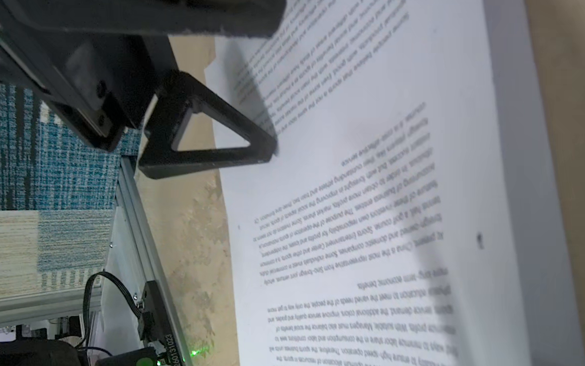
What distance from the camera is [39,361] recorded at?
0.289 meters

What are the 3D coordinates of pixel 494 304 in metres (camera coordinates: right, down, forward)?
(0.069, 0.039, 0.110)

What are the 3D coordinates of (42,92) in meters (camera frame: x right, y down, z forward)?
(-0.102, -0.034, 0.147)

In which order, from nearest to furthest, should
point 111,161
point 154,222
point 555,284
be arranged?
point 555,284 → point 154,222 → point 111,161

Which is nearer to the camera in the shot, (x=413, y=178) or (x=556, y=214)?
(x=556, y=214)

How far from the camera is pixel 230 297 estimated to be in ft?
0.859

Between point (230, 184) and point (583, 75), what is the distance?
0.215 meters

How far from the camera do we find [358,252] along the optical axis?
0.156 m

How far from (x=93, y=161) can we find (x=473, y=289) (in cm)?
55.9

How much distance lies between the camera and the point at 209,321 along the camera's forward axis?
29.1 cm

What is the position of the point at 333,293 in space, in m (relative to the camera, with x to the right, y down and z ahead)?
(0.021, 0.053, 0.169)

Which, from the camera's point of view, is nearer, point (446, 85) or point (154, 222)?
point (446, 85)

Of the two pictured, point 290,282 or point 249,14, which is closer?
point 249,14

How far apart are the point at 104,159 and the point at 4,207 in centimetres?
14.6

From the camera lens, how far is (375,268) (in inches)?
5.83

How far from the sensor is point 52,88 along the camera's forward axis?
14.2 centimetres

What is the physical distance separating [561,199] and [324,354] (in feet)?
0.419

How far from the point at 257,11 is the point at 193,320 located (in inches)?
10.88

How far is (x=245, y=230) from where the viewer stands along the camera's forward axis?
9.54 inches

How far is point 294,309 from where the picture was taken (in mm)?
195

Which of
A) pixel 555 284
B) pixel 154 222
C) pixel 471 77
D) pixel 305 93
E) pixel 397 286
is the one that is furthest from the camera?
pixel 154 222

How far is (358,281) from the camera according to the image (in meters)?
0.156

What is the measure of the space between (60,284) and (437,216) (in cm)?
71.2
